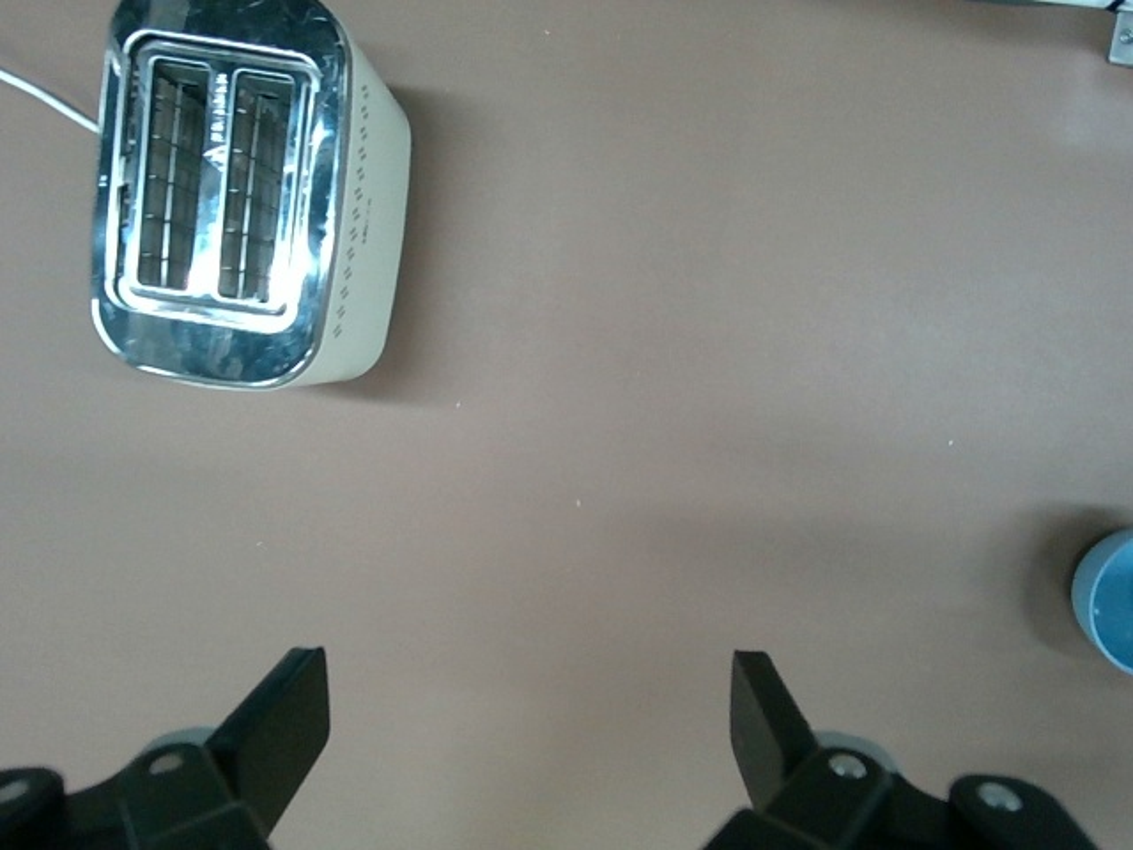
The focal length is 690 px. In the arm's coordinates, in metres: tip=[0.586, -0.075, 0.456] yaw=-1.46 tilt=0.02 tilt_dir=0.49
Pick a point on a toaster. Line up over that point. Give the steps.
Toaster: pixel (254, 151)
Where the gripper would land: (564, 465)
Error right in the image ≈ -0.200 m
Error up in the image ≈ 0.234 m
Image right, in the arm's axes = (cos(yaw), sin(yaw)) = (cos(-1.46), sin(-1.46)) = (0.111, -0.994)
Image up, in the arm's axes = (-sin(yaw), cos(yaw)) = (0.994, 0.111)
Move = error right × image right + error up × image up = -0.200 × (0.111, -0.994) + 0.234 × (0.994, 0.111) = (0.210, 0.225) m
Goal = tip + move = (0.586, -0.075) + (0.210, 0.225) = (0.796, 0.150) m
Length of the move = √(0.210² + 0.225²) = 0.308 m
Lined up already (within 0.02 m)? 0.308 ≥ 0.02, so no
